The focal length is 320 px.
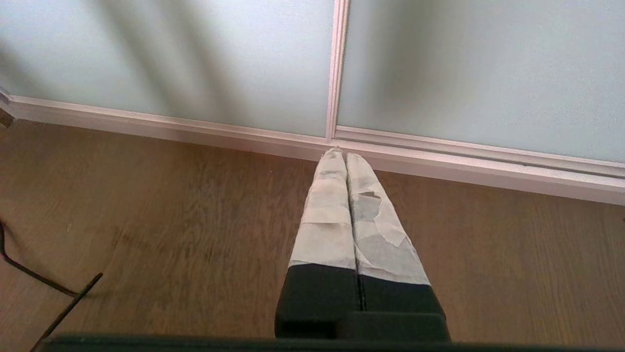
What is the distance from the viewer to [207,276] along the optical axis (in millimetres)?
658

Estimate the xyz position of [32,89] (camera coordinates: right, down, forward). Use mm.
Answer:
(-656, -204, 719)

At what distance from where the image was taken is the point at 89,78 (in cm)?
64.8

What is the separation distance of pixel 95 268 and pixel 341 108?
2.018 ft

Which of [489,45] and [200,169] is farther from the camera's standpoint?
[200,169]

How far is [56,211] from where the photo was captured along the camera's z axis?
71.2 centimetres

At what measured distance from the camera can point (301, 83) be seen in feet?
1.86

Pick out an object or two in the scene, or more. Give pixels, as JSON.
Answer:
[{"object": "cable", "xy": [40, 278]}]

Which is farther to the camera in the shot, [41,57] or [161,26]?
[41,57]

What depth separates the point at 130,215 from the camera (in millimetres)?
711

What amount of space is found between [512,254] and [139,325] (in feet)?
2.62

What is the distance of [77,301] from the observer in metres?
0.63

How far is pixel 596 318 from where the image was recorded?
632 mm

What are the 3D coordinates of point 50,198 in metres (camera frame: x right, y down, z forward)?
(-0.622, 0.050, 0.725)

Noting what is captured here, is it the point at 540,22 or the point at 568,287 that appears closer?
the point at 540,22

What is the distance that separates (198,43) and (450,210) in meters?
0.63

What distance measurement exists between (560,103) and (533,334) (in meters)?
0.45

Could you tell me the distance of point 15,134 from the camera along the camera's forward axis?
0.80 m
